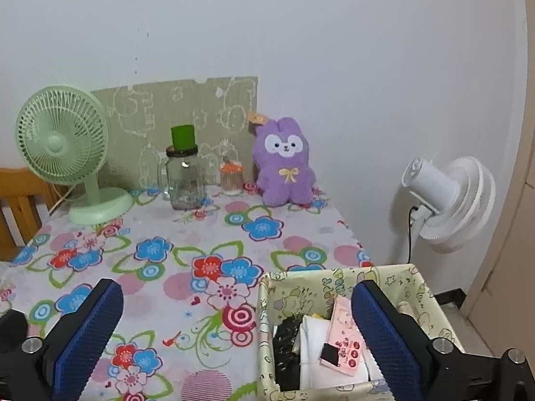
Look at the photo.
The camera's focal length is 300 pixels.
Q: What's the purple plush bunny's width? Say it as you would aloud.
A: twelve centimetres
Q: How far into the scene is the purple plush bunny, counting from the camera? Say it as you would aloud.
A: sixty-seven centimetres
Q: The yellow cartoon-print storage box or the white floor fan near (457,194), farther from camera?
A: the white floor fan
